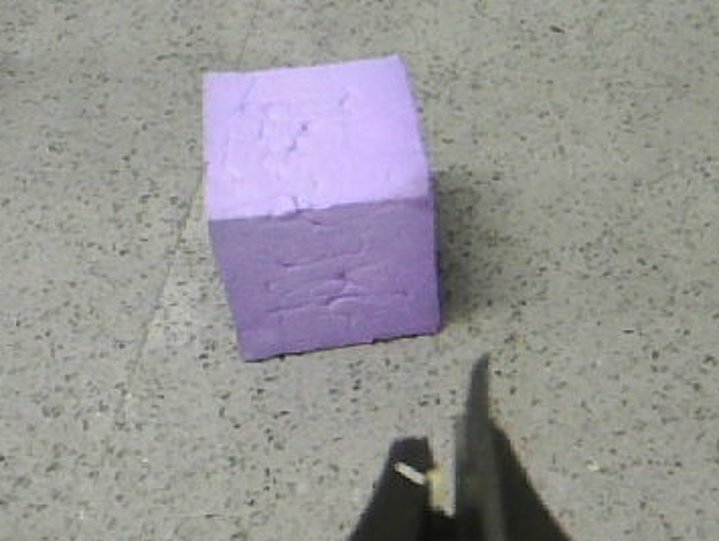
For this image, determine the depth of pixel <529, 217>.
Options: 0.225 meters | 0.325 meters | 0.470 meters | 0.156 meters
0.325 meters

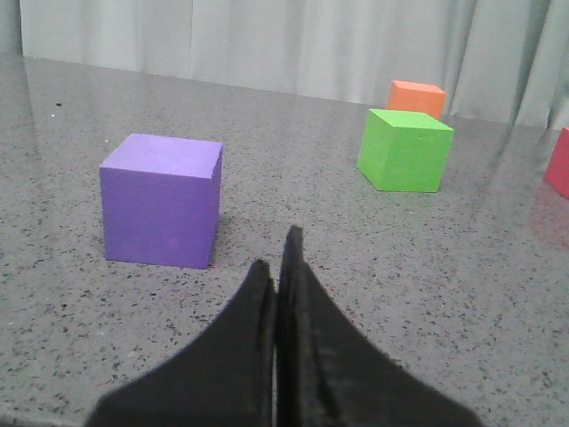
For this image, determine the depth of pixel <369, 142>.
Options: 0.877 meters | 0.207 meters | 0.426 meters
0.426 meters

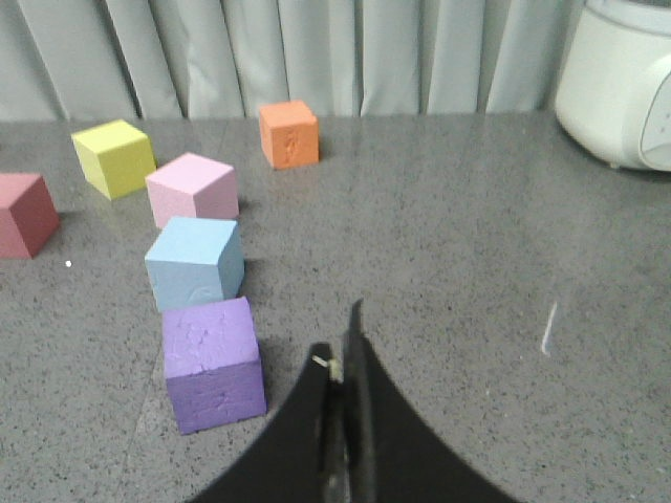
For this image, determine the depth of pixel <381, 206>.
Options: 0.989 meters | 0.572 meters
0.572 meters

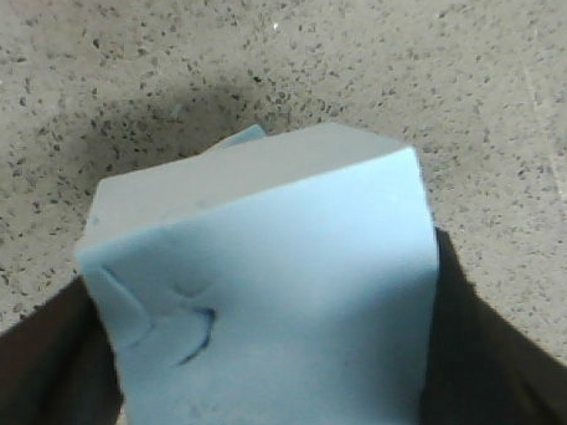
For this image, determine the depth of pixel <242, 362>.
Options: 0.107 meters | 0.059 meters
0.107 meters

